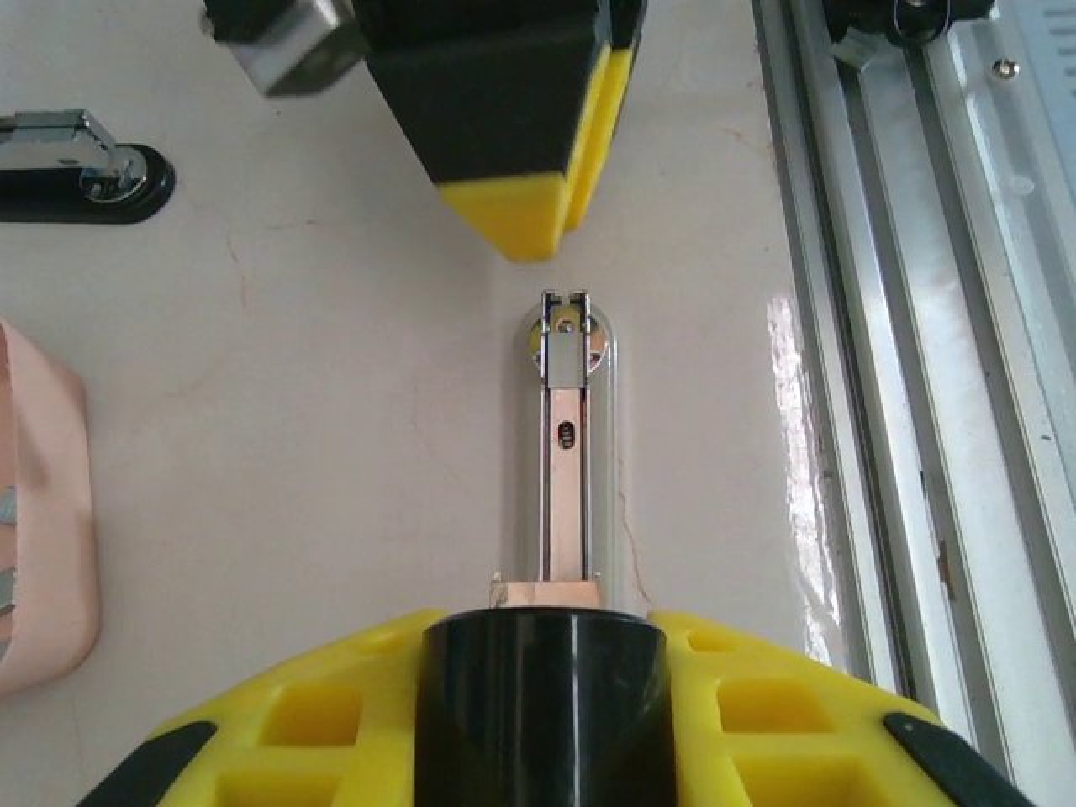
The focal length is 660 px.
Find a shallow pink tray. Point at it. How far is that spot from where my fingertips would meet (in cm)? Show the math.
Where the fingertips would meet: at (550, 648), depth: about 9.4 cm
Shallow pink tray: at (51, 621), depth: about 20.0 cm
Forward = object depth - fingertip depth = 20.0 - 9.4 = 10.6 cm
Right of the fingertips: about -15.1 cm
Down from the fingertips: about 3.2 cm
Distance = sqrt(forward^2 + right^2 + down^2) = sqrt(10.6^2 + (-15.1)^2 + 3.2^2) = 18.7 cm
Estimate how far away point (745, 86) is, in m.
0.284
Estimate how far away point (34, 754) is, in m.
0.215
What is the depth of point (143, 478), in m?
0.242
